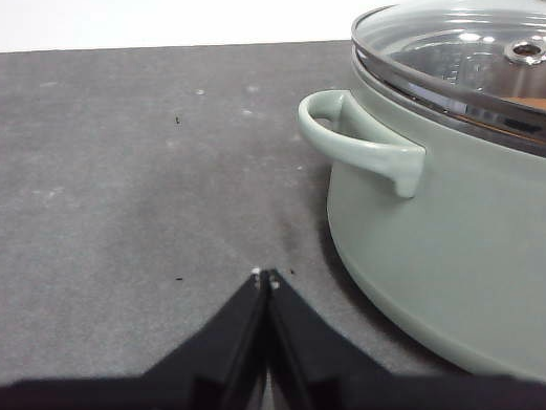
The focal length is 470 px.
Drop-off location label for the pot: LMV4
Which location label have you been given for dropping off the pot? The drop-off label for the pot is LMV4.
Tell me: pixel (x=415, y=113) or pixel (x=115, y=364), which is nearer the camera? pixel (x=415, y=113)
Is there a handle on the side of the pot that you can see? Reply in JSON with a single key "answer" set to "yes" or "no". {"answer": "yes"}
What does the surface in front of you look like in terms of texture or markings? Mottled, with small specks
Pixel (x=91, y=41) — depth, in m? 0.694
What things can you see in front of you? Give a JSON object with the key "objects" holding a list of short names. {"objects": ["pale green pot", "glass lid", "grey surface", "dark gripper fingers"]}
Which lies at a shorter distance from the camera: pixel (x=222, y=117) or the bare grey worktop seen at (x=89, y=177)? bare grey worktop seen at (x=89, y=177)
